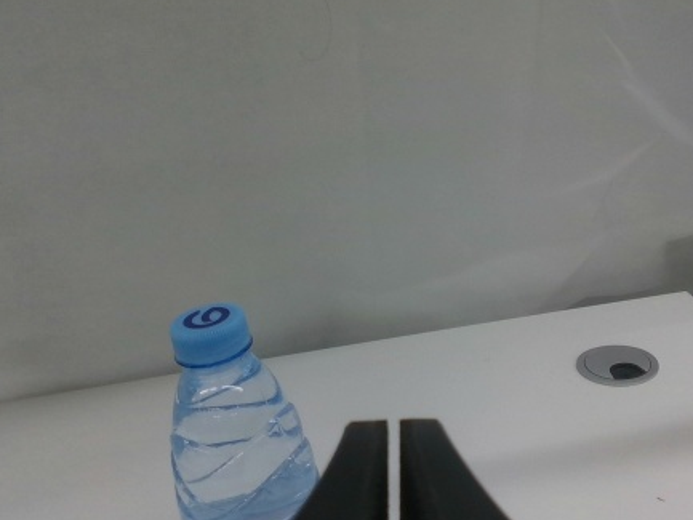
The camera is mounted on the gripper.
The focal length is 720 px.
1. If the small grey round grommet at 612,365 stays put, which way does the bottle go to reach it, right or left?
Right
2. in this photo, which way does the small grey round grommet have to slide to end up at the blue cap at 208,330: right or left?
Left
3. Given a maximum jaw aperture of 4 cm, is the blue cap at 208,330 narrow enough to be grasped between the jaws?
Yes
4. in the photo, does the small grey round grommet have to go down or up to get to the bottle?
Down
